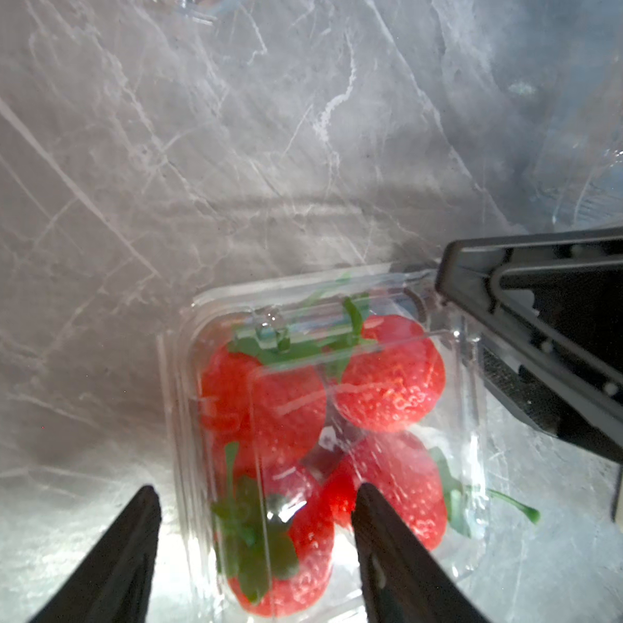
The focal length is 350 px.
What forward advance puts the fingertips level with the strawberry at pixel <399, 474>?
1.0 cm
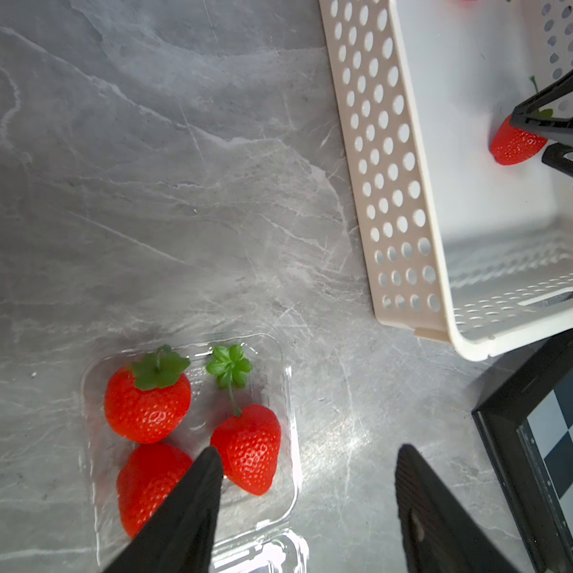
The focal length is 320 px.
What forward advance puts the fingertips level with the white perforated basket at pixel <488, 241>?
21.0 cm
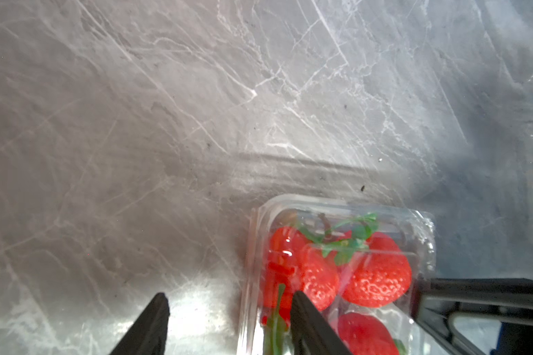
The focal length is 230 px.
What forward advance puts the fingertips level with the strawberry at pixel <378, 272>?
2.9 cm
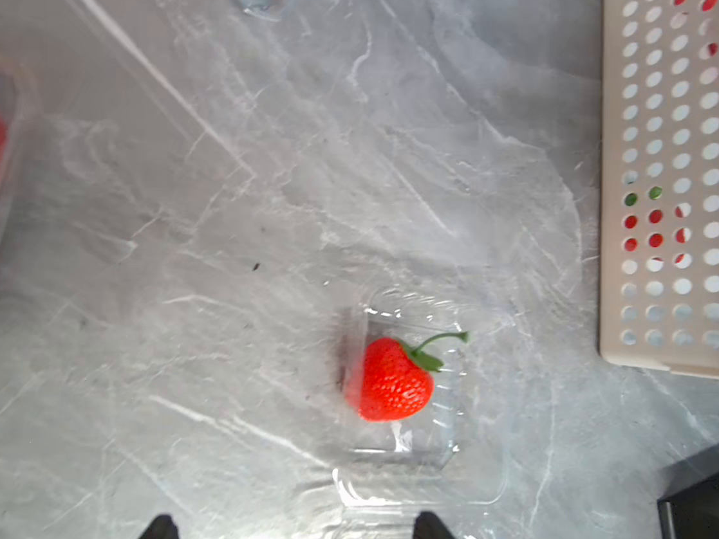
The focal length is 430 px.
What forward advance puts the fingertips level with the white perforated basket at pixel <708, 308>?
15.0 cm
